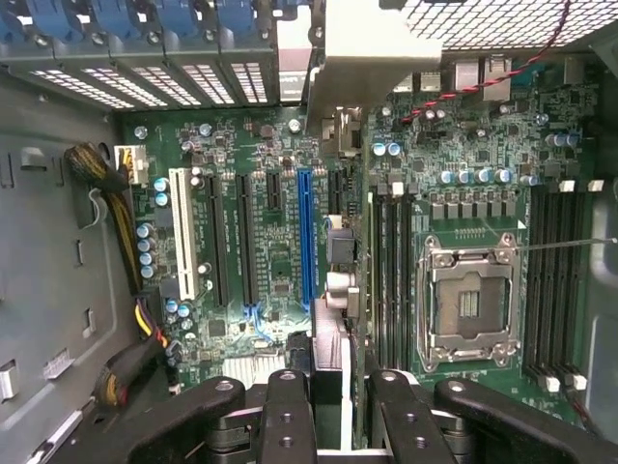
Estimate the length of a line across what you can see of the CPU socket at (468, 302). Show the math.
Physical size ≈ 8.4 cm
Edges: (467, 248), (470, 360)
Size in pixels = √((470 - 467)² + (360 - 248)²) = 112 px
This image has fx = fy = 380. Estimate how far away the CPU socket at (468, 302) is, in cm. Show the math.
Depth = focal length × physical size / size in pixels = 380 × 8.4 / 112 = 28.5 cm
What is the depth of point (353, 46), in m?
0.077
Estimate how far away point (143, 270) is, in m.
0.251
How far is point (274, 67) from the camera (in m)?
0.164
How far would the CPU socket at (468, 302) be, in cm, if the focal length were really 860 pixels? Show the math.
Depth = focal length × physical size / size in pixels = 860 × 8.4 / 112 = 64.5 cm
